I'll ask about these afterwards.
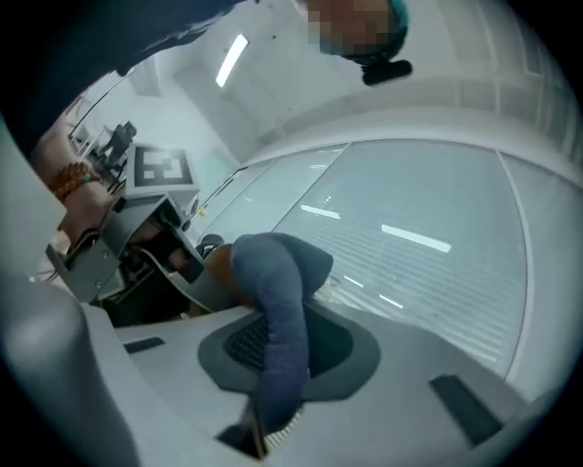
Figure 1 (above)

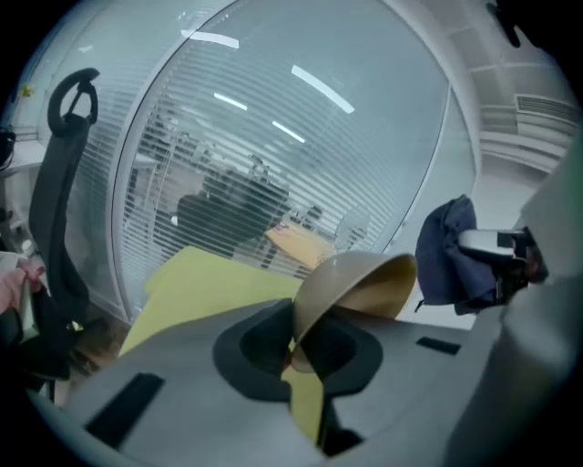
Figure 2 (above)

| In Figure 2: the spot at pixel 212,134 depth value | 28.3 cm |
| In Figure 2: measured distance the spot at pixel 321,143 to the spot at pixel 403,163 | 37.5 cm |
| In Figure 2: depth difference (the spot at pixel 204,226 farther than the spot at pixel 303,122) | 5.3 cm |
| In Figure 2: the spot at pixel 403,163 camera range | 43.8 cm |
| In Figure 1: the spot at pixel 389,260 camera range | 37.1 cm |
